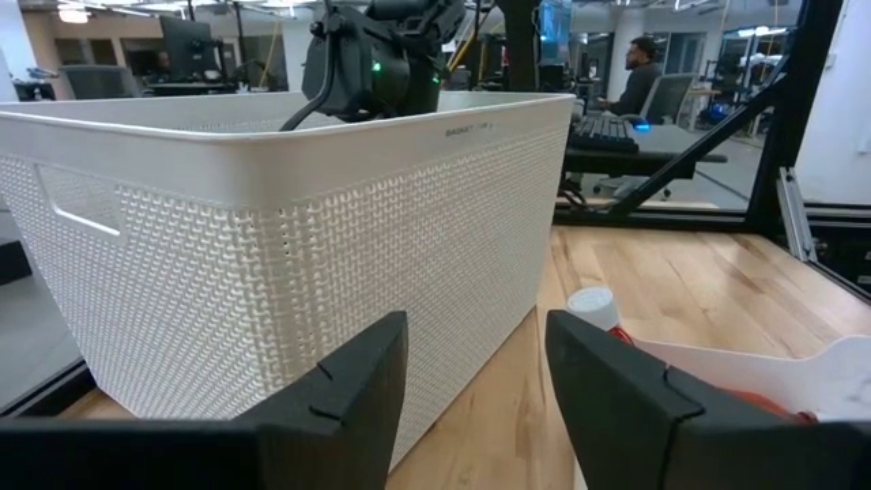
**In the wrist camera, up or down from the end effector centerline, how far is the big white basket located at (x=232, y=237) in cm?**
0.5 centimeters up

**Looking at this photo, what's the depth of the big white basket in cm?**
approx. 16.1 centimeters

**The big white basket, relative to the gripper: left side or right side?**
left

